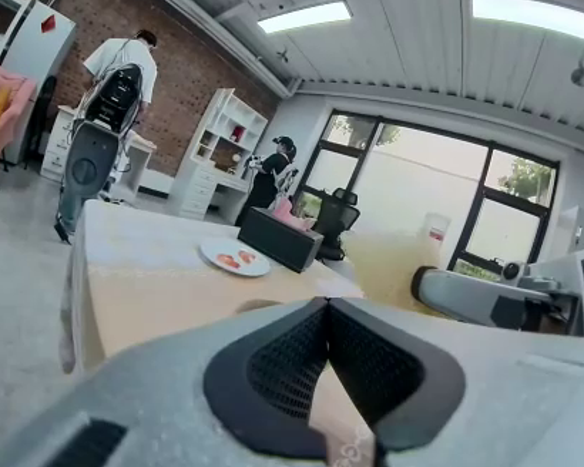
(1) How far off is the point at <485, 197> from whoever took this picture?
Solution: 202.9 centimeters
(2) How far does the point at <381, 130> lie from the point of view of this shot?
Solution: 291.5 centimeters
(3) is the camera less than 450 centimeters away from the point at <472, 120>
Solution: yes
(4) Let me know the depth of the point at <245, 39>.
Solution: 269.1 centimeters
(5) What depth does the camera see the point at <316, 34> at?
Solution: 203.8 centimeters
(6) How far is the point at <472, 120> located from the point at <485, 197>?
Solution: 102.1 centimeters
